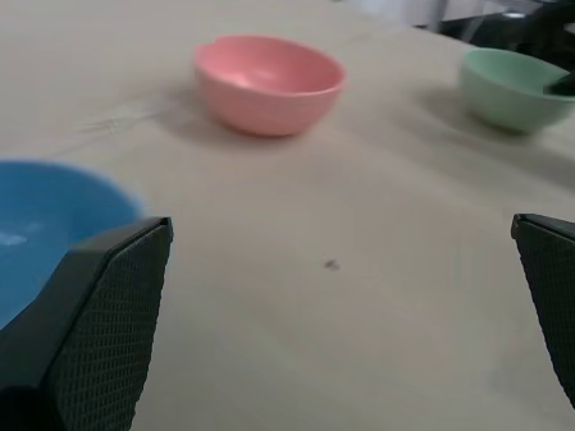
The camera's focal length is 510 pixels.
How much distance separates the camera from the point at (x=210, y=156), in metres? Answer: 0.40
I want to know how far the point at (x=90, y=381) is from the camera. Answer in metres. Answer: 0.07
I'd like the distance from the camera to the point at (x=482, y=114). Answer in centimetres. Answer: 51
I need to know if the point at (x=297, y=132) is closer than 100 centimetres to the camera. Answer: yes
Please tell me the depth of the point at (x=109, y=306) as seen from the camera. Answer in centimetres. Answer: 7
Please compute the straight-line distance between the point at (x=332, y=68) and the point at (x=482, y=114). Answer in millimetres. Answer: 173
